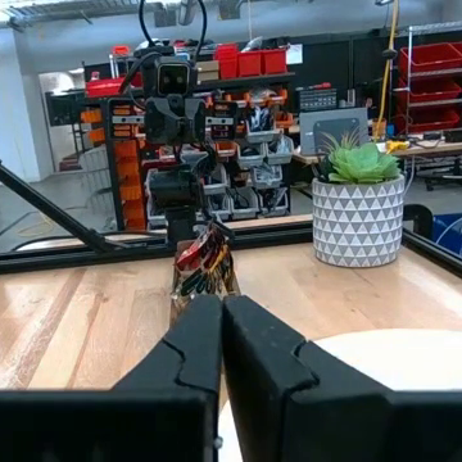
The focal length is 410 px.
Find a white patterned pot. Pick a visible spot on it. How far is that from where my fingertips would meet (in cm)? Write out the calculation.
Where the fingertips would meet: at (218, 304), depth ≈ 10.9 cm
White patterned pot: at (358, 209), depth ≈ 58.3 cm
Ahead = object depth - fingertip depth = 58.3 - 10.9 = 47.4 cm
Right of the fingertips ≈ 24.4 cm
Down from the fingertips ≈ -5.3 cm
Distance = sqrt(ahead^2 + right^2 + down^2) = sqrt(47.4^2 + 24.4^2 + (-5.3)^2) = 53.6 cm
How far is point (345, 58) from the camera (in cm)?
416.3
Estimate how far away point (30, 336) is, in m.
0.515
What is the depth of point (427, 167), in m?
4.048
